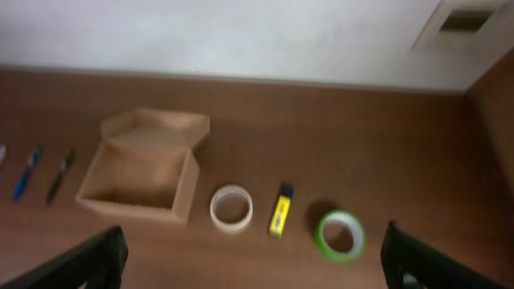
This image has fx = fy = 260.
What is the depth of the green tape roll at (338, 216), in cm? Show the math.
True size ≈ 9.6 cm
Opposite edges: (340, 209), (340, 261)
Apparent size = 261 - 209 = 52 px
Depth = focal length × true size / apparent size = 260 × 9.6 / 52 = 48.0 cm
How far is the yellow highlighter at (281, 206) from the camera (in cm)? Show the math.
True size ≈ 11.5 cm
Opposite edges: (274, 236), (288, 184)
Apparent size = √((288 - 274)² + (236 - 184)²) = 54 px
Depth = focal length × true size / apparent size = 260 × 11.5 / 54 = 55.4 cm
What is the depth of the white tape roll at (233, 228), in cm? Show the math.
True size ≈ 10.1 cm
Opposite edges: (231, 185), (231, 233)
Apparent size = 233 - 185 = 48 px
Depth = focal length × true size / apparent size = 260 × 10.1 / 48 = 54.7 cm
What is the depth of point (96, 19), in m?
0.64
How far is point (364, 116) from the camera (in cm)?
69.7
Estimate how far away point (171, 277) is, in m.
0.51
